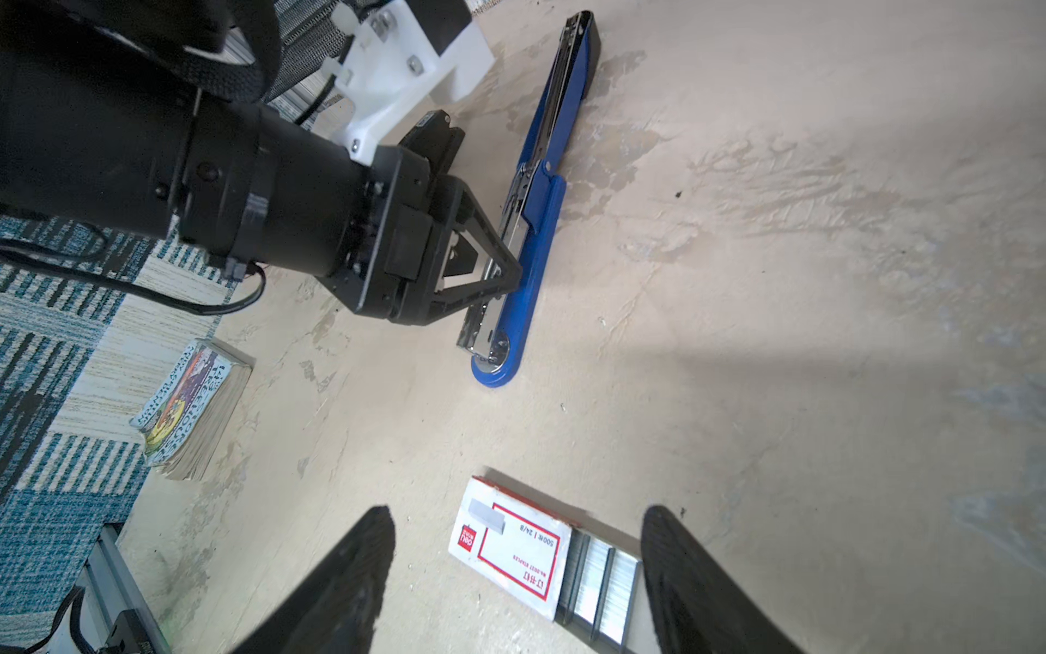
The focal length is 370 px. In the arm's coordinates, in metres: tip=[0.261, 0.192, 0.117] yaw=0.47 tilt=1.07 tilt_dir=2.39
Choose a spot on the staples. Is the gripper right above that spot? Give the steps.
Staples: at (600, 579)
Going straight down, the gripper lands at: (632, 534)
Gap right in the image ≈ -0.016 m
Gap up in the image ≈ -0.016 m
Image right, in the arm's axes = (cos(yaw), sin(yaw)) = (cos(0.47), sin(0.47)) = (0.892, 0.453)
Image up, in the arm's axes = (-sin(yaw), cos(yaw)) = (-0.453, 0.892)
Move = gap right × image right + gap up × image up = -0.016 × (0.892, 0.453) + (-0.016) × (-0.453, 0.892) = (-0.007, -0.022) m
Target = tip + move = (0.261, 0.192) + (-0.007, -0.022) = (0.254, 0.170) m
Length of the move = √((-0.007)² + (-0.022)²) = 0.023 m
Lined up (within 0.02 m)? 0.023 ≥ 0.02, so no
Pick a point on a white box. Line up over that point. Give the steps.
White box: at (516, 551)
Going straight down, the gripper lands at: (632, 534)
Gap right in the image ≈ -0.057 m
Gap up in the image ≈ -0.007 m
Image right, in the arm's axes = (cos(yaw), sin(yaw)) = (cos(0.47), sin(0.47)) = (0.892, 0.453)
Image up, in the arm's axes = (-sin(yaw), cos(yaw)) = (-0.453, 0.892)
Move = gap right × image right + gap up × image up = -0.057 × (0.892, 0.453) + (-0.007) × (-0.453, 0.892) = (-0.048, -0.032) m
Target = tip + move = (0.261, 0.192) + (-0.048, -0.032) = (0.213, 0.160) m
Length of the move = √((-0.048)² + (-0.032)²) = 0.058 m
Lined up to begin with (within 0.02 m)? 0.058 ≥ 0.02, so no
